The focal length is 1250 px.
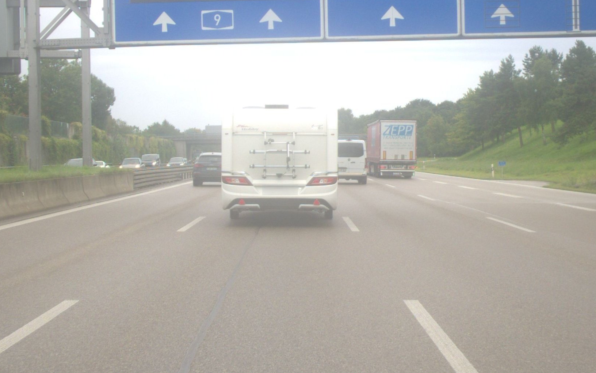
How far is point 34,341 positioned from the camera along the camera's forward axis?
10.3 meters

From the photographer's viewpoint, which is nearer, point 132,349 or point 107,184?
point 132,349

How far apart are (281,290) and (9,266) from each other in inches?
177

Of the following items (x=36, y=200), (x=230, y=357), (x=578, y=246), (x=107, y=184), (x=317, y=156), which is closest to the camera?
(x=230, y=357)

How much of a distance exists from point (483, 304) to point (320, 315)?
1799mm

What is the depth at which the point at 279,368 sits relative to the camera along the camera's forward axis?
9.02 metres

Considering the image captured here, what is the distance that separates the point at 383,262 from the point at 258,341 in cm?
754

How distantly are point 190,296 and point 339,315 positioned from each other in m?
2.14

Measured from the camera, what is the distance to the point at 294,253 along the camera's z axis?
19344mm

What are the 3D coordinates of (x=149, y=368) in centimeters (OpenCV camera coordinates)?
(-107, 130, 901)

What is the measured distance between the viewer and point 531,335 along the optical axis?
34.7ft

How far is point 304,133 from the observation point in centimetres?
2500

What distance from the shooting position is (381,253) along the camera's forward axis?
19.3 metres

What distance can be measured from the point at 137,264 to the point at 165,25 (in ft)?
81.2

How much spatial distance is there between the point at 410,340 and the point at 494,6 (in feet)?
103

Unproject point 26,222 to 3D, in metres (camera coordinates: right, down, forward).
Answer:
(-5.84, 0.76, 27.01)

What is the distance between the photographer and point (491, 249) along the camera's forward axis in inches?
796

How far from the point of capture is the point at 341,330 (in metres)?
11.0

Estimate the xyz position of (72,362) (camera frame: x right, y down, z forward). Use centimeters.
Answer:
(-165, 128, 917)

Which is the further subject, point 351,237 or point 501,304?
point 351,237

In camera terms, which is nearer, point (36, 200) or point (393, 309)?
point (393, 309)

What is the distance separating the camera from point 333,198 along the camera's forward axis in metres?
24.9

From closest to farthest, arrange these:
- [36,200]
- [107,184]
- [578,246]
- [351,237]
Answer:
[578,246] < [351,237] < [36,200] < [107,184]
